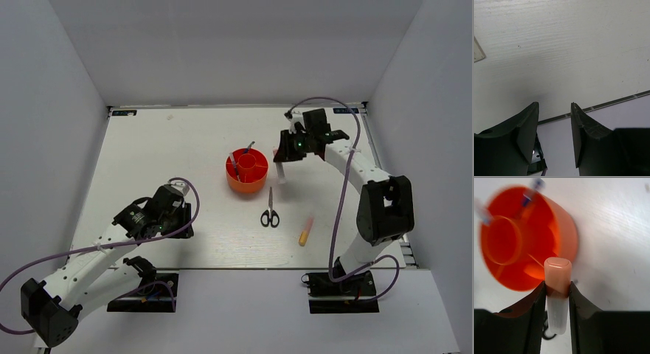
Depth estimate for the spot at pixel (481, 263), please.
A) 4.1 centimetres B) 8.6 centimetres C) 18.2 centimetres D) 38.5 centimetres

D

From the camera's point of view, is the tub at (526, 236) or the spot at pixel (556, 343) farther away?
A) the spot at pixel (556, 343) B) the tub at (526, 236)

A

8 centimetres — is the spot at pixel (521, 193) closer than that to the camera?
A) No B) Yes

A

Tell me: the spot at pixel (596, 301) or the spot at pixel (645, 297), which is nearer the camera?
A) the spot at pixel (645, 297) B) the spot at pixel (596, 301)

A

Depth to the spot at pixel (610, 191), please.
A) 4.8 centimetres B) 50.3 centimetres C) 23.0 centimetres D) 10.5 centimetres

C

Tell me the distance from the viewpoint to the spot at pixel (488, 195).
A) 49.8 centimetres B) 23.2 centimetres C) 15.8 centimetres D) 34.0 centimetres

D

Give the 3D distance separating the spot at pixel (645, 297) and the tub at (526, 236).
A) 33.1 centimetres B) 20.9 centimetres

B

